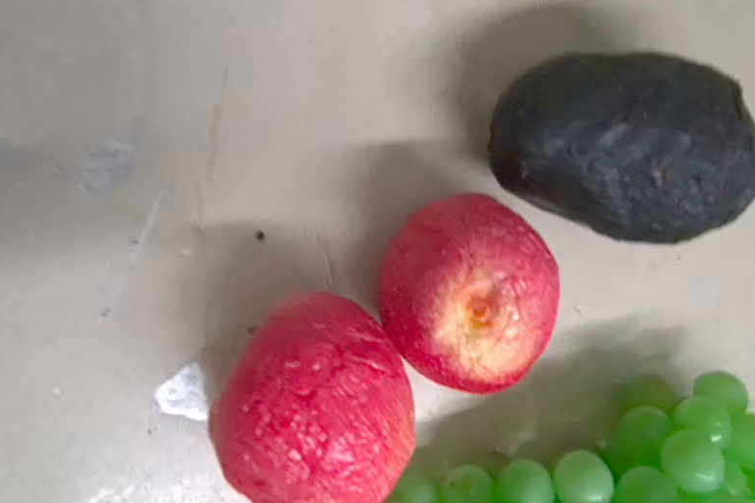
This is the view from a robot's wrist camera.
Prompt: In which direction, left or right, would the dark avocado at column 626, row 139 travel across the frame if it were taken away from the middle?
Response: right

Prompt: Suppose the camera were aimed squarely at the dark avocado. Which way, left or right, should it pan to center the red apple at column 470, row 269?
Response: left

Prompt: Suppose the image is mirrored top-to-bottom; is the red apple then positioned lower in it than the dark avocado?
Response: no

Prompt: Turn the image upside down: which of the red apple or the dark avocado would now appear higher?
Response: the red apple

